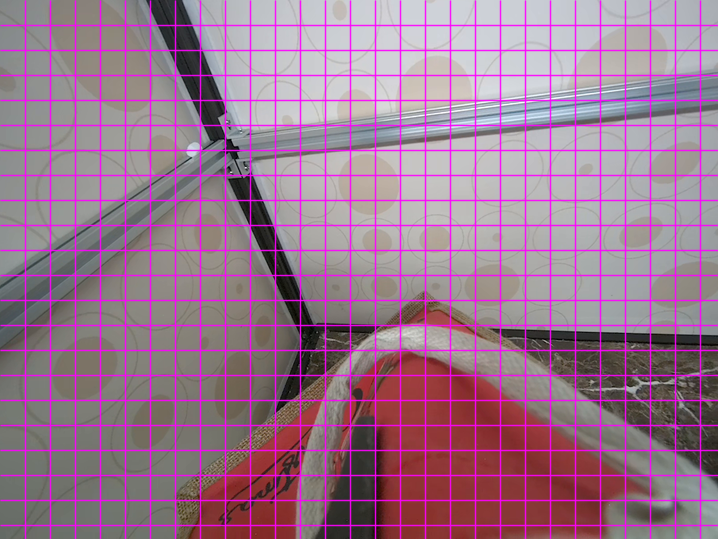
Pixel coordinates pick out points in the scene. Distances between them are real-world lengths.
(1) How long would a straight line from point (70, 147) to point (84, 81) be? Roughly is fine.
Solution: ~7 cm
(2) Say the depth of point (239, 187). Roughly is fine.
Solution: That's 54 cm.
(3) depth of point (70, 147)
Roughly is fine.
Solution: It's 31 cm away.
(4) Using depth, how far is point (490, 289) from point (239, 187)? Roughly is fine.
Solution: Around 51 cm, point to point.
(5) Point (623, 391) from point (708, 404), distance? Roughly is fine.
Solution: ~11 cm
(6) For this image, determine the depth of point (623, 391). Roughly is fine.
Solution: The depth is 49 cm.
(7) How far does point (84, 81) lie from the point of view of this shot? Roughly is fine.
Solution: It's roughly 33 cm from the lens.
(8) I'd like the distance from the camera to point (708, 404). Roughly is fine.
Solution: Close to 45 cm.
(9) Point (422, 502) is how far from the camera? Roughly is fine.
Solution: Close to 7 cm.
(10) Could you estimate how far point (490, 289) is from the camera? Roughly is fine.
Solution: Roughly 61 cm.
